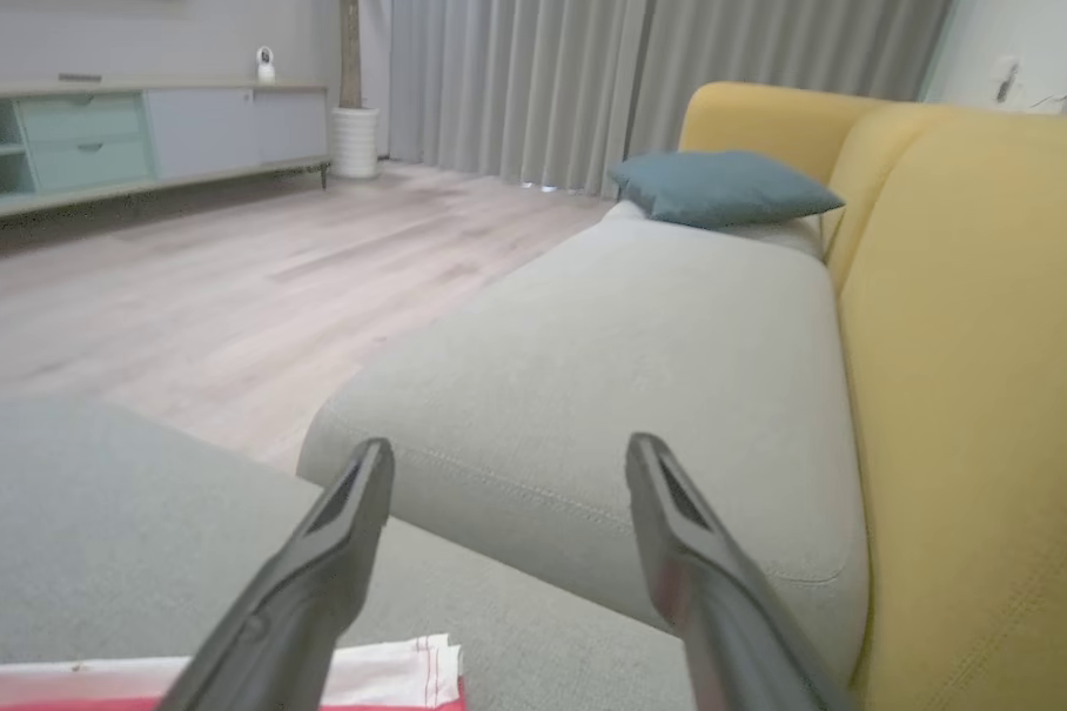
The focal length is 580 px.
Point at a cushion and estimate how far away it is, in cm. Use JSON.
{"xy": [658, 330], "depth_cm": 76.8}
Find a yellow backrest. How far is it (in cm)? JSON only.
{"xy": [1045, 299], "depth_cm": 38.6}
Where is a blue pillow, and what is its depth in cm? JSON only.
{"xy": [700, 189], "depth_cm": 142.1}
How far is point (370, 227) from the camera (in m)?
2.468
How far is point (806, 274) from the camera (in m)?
1.139
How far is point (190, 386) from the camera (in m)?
1.248
